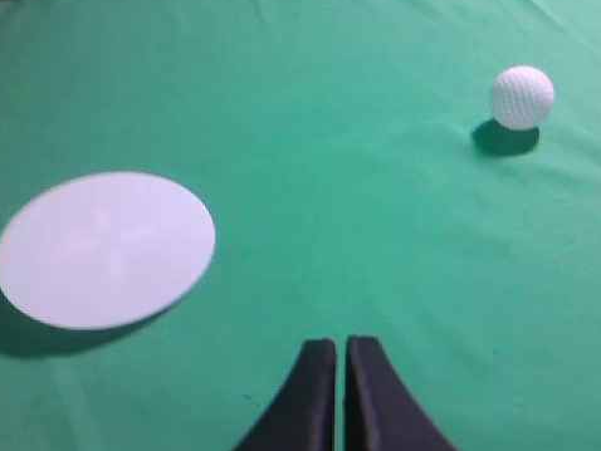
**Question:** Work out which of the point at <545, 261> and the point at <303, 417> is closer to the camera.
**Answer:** The point at <303, 417>

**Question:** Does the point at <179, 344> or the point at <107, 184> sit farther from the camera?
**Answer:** The point at <107, 184>

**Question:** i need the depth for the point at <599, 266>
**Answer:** Around 32 centimeters

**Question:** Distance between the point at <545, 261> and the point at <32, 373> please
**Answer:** Around 27 centimeters

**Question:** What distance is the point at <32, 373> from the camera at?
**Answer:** Around 32 centimeters

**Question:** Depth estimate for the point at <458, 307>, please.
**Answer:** Around 31 centimeters

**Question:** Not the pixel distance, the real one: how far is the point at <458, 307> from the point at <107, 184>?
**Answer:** Around 23 centimeters

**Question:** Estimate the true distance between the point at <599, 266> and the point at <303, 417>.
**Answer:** Around 28 centimeters

